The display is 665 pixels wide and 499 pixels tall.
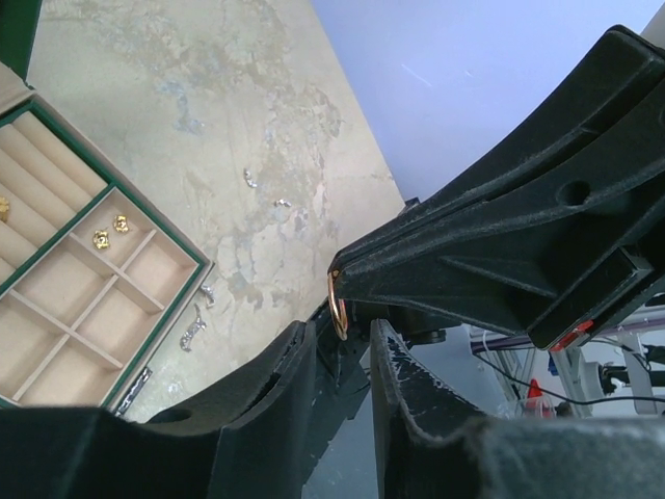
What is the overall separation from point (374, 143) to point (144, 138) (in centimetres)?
41.6

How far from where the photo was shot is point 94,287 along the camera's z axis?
31.2 centimetres

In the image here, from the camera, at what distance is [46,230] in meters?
0.285

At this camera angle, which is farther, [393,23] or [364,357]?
[393,23]

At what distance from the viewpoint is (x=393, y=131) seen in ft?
2.486

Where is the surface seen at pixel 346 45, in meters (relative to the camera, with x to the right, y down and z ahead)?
(0.024, -0.330, 0.724)

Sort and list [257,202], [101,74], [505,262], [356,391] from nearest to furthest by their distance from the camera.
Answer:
[505,262], [101,74], [257,202], [356,391]

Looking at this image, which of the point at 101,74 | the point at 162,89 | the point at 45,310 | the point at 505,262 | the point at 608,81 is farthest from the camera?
the point at 162,89

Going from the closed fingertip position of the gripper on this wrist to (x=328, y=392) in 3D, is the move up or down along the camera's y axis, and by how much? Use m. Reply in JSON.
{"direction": "down", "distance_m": 0.137}

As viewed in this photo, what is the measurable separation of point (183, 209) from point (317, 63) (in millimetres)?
359

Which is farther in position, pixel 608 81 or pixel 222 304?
pixel 222 304

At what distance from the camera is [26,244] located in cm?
27.5

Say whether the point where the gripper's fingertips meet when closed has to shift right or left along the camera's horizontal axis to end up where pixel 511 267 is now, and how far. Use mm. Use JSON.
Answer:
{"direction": "right", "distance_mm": 60}

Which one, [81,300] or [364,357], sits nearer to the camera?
[81,300]

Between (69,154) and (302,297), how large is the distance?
0.947ft

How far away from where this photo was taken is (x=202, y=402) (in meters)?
0.081

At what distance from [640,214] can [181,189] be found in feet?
1.278

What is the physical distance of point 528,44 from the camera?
0.601m

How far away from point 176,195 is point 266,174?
0.128m

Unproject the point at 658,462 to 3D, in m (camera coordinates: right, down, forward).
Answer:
(0.023, 0.015, 0.029)

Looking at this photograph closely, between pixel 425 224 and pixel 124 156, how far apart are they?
337mm

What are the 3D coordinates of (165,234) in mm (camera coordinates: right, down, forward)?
(-125, -11, 346)

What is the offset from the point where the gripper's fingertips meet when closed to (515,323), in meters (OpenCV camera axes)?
(0.067, 0.002, 0.018)

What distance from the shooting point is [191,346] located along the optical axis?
15.88 inches

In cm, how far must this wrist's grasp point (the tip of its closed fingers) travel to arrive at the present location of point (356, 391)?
42.6

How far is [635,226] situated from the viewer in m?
0.130

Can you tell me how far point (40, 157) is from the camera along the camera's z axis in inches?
11.52
